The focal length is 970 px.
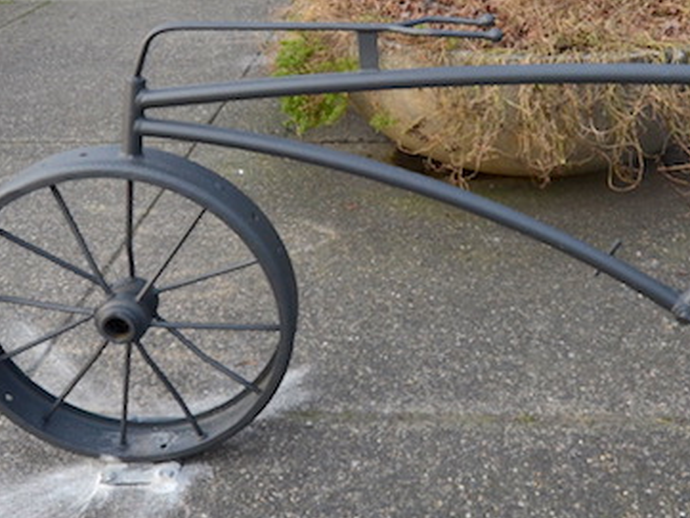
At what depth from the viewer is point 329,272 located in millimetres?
3516

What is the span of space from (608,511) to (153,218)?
2256 millimetres

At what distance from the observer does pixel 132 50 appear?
21.2ft

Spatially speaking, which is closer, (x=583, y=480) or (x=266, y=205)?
(x=583, y=480)

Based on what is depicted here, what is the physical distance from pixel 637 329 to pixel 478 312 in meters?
0.51

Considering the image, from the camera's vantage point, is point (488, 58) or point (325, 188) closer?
point (488, 58)

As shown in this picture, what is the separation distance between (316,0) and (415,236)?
4.15 feet

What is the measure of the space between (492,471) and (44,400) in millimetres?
1199

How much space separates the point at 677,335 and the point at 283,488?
4.49 ft

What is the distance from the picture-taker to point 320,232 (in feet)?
12.5

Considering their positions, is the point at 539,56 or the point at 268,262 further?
the point at 539,56

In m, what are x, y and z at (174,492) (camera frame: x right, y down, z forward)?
(-0.42, 0.57, 2.52)

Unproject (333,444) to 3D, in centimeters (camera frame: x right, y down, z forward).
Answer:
(-3, 48, 264)

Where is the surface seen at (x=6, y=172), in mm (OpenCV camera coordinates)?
(-1555, -405, 4502)

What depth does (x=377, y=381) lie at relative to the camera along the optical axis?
114 inches

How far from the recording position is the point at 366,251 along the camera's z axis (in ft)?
12.0

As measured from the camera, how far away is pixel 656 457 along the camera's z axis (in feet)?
8.34

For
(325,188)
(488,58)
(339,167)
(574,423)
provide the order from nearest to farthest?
(339,167) → (574,423) → (488,58) → (325,188)

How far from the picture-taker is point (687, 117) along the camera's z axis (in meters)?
3.63

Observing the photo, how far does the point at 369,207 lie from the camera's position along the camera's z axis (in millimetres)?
4007

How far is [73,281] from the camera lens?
349 centimetres

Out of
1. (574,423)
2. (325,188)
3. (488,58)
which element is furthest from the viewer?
(325,188)

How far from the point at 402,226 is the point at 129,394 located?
1471mm
